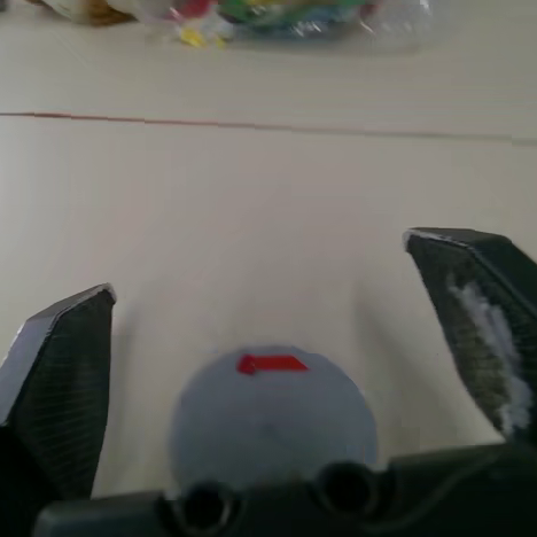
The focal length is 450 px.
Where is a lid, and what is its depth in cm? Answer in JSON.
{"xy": [274, 429], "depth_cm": 8.7}
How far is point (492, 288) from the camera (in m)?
0.067
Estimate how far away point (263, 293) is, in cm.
13.7
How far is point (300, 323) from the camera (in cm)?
12.8
